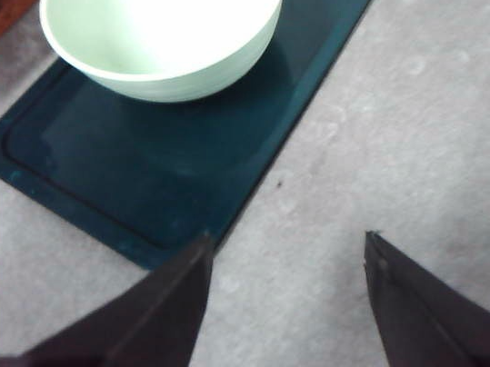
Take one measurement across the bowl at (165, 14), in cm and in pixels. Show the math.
Real span ~ 12.3 cm
Edges: (40, 16), (278, 16)
Apparent span = 278 - 40 = 238 px
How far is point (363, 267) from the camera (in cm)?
21.1
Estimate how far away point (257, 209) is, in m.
0.23
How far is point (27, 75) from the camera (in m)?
0.28
